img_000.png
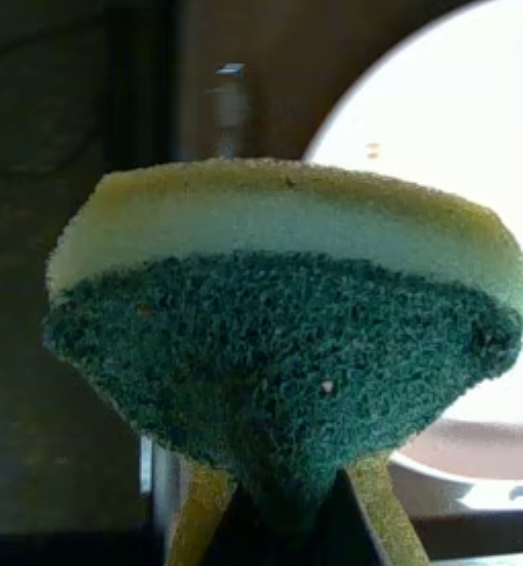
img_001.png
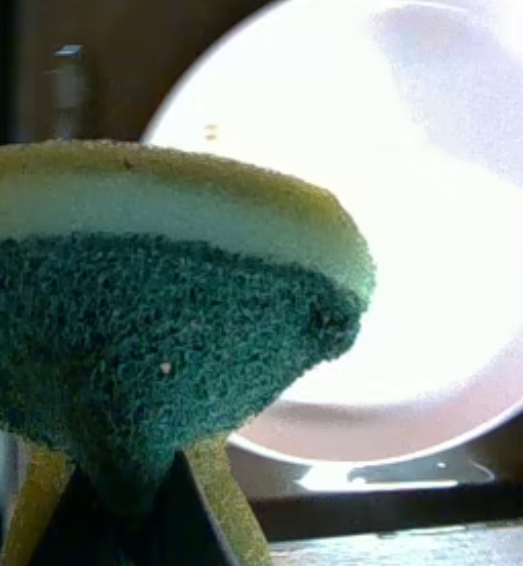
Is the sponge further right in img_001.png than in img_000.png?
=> No
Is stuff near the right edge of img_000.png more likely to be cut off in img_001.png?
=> No
